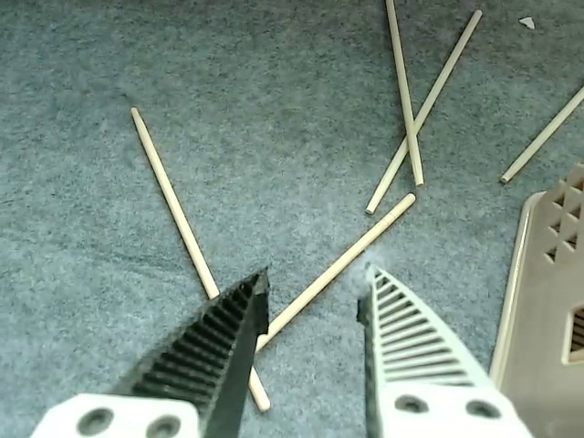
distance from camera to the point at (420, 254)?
Approx. 0.226 metres
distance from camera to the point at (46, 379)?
Approx. 0.194 metres
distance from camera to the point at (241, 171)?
Approx. 0.245 metres
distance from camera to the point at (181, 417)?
Approx. 0.072 metres
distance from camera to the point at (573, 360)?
Approx. 0.163 metres
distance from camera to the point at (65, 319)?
Approx. 0.206 metres
